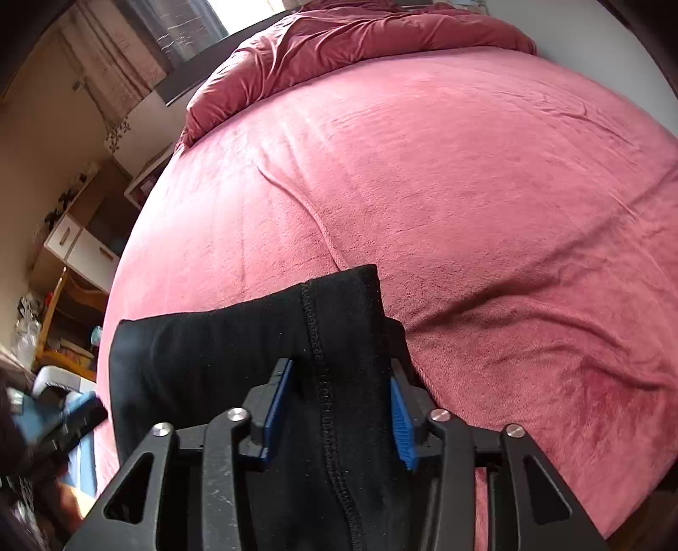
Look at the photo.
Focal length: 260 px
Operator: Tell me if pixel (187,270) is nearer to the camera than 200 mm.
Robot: no
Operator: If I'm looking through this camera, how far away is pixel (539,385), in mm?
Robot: approx. 135 mm
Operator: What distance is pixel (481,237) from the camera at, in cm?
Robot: approx. 20 cm
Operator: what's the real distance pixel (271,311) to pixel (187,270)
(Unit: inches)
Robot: approx. 10 in
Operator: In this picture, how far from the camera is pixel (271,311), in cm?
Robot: approx. 13 cm
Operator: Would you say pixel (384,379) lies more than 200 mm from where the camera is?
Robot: no
